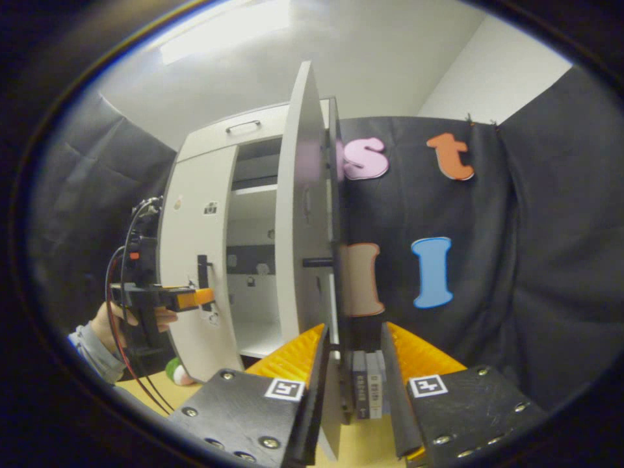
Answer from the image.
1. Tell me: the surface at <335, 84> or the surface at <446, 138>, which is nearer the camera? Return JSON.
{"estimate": "surface at <446, 138>"}
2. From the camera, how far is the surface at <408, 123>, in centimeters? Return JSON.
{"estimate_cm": 74.7}
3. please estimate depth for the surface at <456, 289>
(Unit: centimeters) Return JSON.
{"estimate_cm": 61.4}
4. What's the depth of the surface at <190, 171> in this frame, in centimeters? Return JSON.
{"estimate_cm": 51.8}
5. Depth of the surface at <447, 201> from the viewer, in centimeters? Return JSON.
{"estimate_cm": 65.1}
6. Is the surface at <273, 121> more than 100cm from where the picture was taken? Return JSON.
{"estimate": false}
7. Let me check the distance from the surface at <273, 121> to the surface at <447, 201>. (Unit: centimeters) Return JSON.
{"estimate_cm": 67.5}
